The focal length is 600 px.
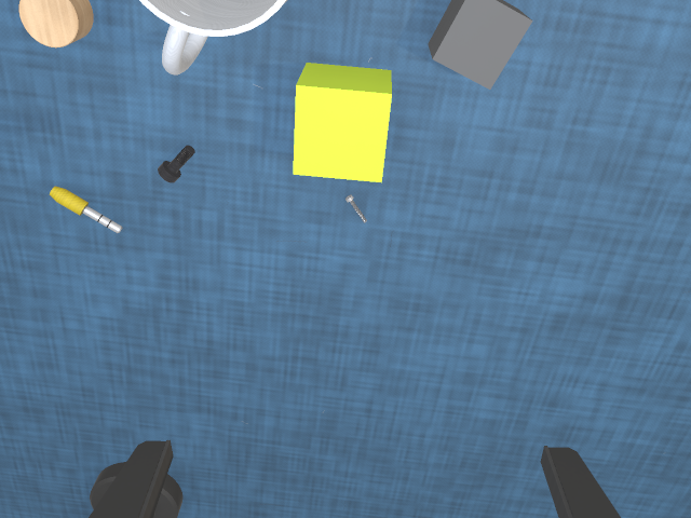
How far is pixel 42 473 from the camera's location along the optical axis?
0.62 m

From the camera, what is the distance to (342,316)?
0.50m

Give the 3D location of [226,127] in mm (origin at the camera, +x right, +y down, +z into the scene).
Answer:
(-83, -91, 419)

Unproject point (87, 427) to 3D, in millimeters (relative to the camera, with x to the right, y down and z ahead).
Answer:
(-248, 163, 582)

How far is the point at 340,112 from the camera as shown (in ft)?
1.16

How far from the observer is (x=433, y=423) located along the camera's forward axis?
554 millimetres

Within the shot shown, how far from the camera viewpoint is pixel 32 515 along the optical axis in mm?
657

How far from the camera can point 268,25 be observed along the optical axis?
38.2cm

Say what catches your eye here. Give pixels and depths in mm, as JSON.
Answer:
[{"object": "bolt", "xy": [355, 207], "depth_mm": 440}, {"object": "cylinder", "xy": [56, 21], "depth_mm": 366}, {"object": "block", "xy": [341, 122], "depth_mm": 355}, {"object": "plug", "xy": [81, 207], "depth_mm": 445}]

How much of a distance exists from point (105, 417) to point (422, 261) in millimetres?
341

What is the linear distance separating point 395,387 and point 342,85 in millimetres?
286

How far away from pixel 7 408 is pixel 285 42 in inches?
17.35

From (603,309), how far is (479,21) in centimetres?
25.9

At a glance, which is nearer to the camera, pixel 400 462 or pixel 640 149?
pixel 640 149

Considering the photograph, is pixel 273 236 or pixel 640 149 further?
pixel 273 236

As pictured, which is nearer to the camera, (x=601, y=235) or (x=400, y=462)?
(x=601, y=235)

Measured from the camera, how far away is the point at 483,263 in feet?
1.52

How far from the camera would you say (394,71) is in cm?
39.3
